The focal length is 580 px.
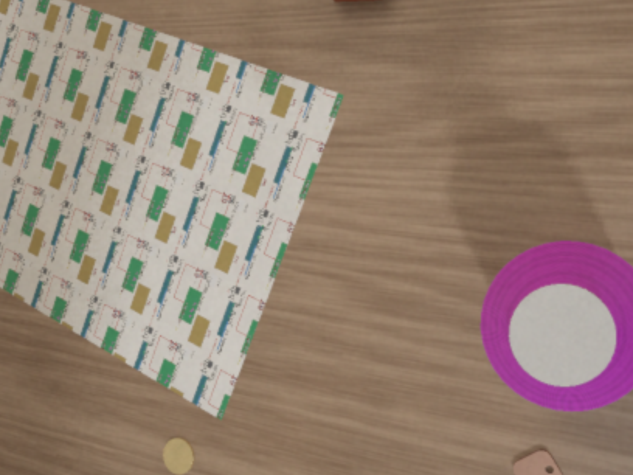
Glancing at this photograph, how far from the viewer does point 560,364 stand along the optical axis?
6.34 inches

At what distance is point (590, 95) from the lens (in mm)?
280

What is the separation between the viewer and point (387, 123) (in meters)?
0.326

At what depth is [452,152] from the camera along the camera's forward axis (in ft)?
1.012

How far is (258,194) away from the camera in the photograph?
35.9 cm

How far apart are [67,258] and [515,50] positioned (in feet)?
1.060

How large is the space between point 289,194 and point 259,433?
0.145 meters

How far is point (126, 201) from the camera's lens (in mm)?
404

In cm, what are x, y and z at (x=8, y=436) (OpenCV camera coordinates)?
(-22.2, 14.6, 43.8)

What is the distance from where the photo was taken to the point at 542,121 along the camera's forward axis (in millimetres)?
289

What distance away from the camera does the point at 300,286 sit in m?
0.343

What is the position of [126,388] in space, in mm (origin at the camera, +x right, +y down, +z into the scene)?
(-125, 101, 394)
